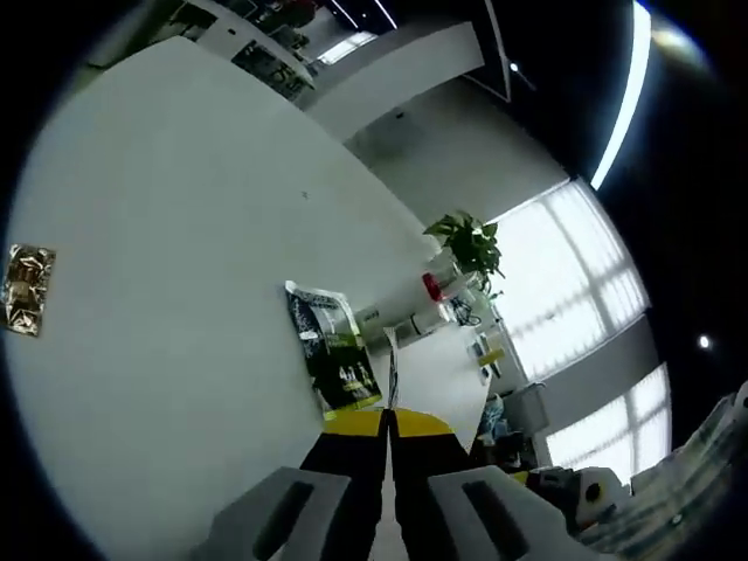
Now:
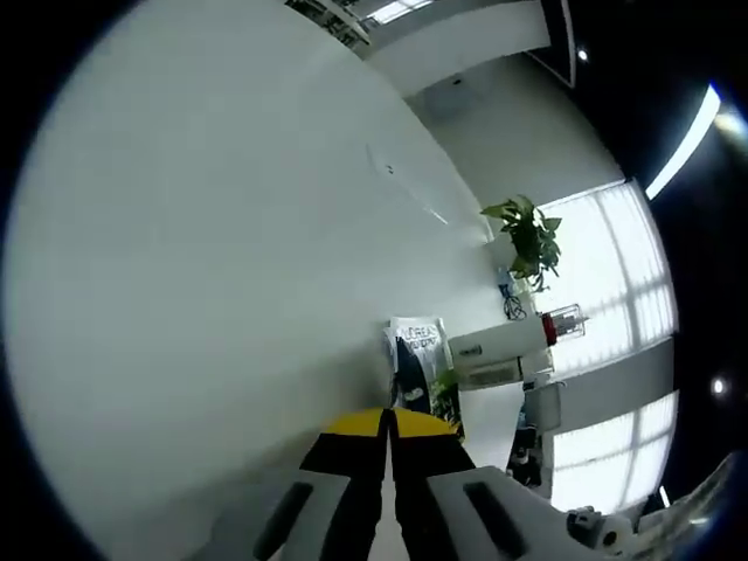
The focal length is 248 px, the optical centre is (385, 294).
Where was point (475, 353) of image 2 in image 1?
[374, 317]
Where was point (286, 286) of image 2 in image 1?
[217, 254]
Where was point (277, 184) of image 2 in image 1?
[216, 203]
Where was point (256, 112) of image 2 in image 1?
[205, 161]
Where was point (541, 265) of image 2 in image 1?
[487, 270]
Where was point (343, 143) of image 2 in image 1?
[265, 178]
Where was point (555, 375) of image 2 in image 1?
[533, 378]
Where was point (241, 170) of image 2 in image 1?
[196, 195]
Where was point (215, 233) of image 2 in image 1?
[181, 224]
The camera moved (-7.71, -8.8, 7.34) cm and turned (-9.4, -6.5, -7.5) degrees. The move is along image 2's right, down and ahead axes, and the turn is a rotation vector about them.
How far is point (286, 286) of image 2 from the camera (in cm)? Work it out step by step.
Match in image 1: (217, 254)
Lens distortion: too large to triangulate
Estimated depth ~ 13.2 cm
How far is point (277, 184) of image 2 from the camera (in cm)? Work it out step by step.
Match in image 1: (216, 203)
Lens distortion: too large to triangulate
Estimated depth ~ 14.4 cm
